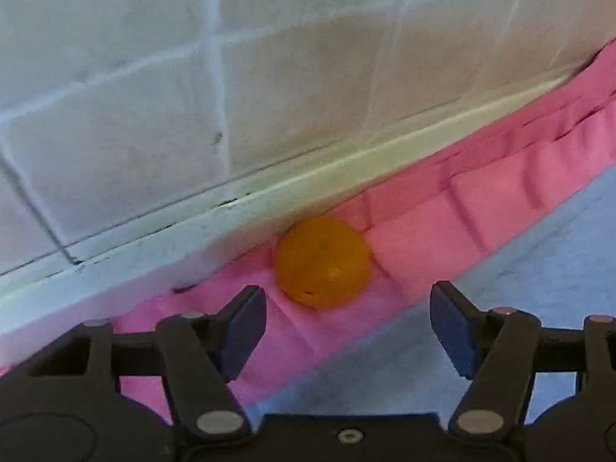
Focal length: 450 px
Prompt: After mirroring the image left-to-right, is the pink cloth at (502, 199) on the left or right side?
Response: left

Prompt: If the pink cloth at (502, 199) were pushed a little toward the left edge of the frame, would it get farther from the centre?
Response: no

